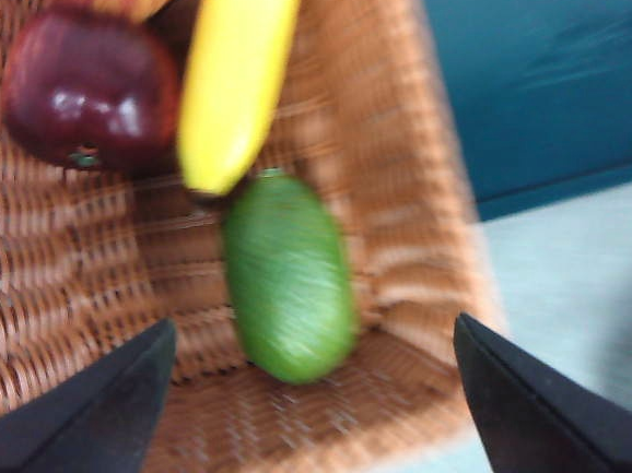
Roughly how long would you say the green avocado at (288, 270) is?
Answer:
8.3 centimeters
